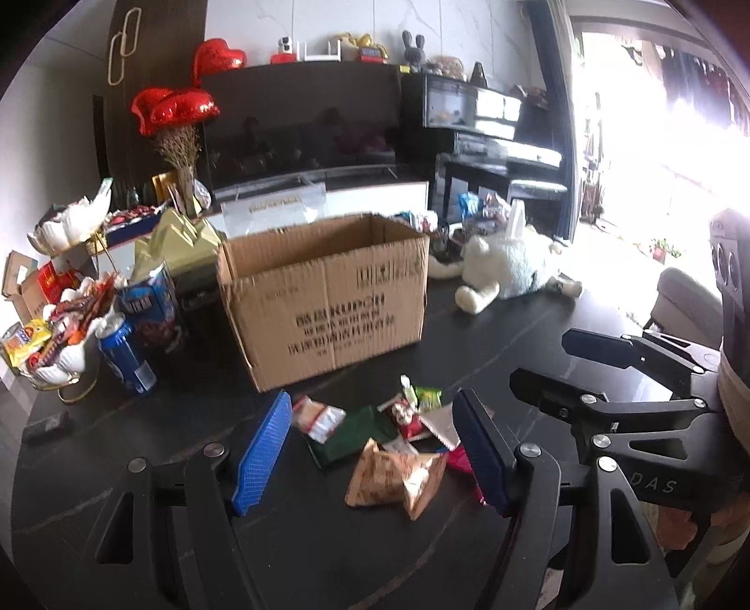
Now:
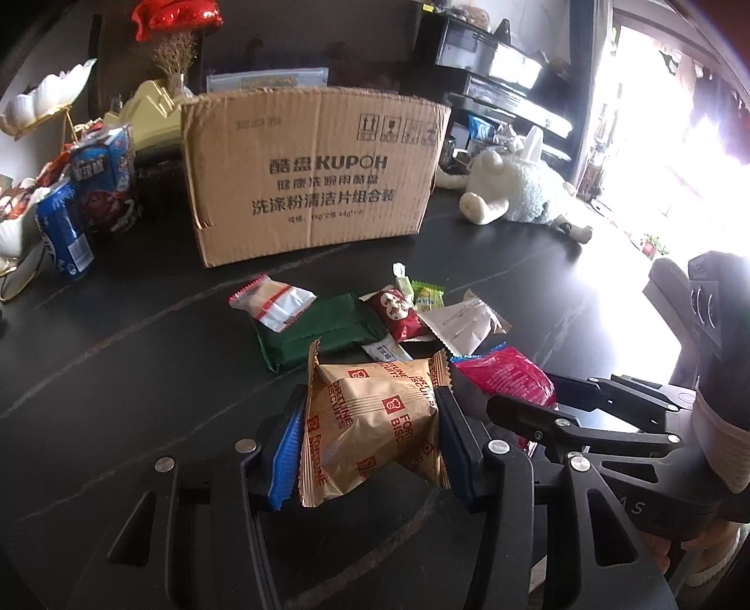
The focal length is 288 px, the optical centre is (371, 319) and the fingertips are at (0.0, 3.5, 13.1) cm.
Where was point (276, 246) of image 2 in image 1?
[310, 372]
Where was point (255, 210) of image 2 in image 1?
[291, 352]
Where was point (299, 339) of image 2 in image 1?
[337, 445]
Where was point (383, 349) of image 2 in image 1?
[396, 446]
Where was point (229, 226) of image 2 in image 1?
[273, 364]
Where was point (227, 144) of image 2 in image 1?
[261, 310]
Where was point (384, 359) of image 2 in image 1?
[397, 453]
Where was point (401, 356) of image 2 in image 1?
[409, 450]
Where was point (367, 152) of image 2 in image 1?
[367, 295]
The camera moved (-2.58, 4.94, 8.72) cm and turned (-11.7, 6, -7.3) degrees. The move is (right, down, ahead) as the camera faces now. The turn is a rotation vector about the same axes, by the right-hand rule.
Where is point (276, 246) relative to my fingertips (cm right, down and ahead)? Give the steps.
Match in image 1: (310, 372)
Lens distortion: too large to triangulate
Depth by eye ≈ 25.0 cm
Right of the camera ≈ -8.8 cm
Down from the camera ≈ -6.7 cm
From the fingertips = (right, down, depth) - fingertips = (-8.8, -6.7, 25.0) - (0.0, 3.5, 13.1) = (-8.8, -10.2, 11.9) cm
Between the fingers? no
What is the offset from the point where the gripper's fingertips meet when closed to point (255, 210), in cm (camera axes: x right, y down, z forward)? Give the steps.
Match in image 1: (291, 352)
Lens distortion: too large to triangulate
Depth by eye ≈ 21.3 cm
Right of the camera ≈ -9.6 cm
Down from the camera ≈ -9.0 cm
From the fingertips = (right, down, depth) - fingertips = (-9.6, -9.0, 21.3) - (0.0, 3.5, 13.1) = (-9.6, -12.5, 8.2) cm
Between the fingers? no
